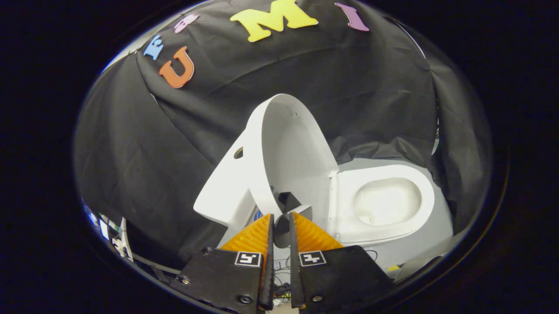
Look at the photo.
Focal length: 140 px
Which of these is closer to the viewer: the spot at pixel (x=324, y=114) or the open toilet seat at (x=384, y=203)?
The open toilet seat at (x=384, y=203).
Which of these is closer to the viewer: the spot at pixel (x=355, y=213) or the spot at pixel (x=334, y=125)?
The spot at pixel (x=355, y=213).
Which of these is closer to the viewer: the spot at pixel (x=355, y=88) or the spot at pixel (x=199, y=220)?
The spot at pixel (x=355, y=88).
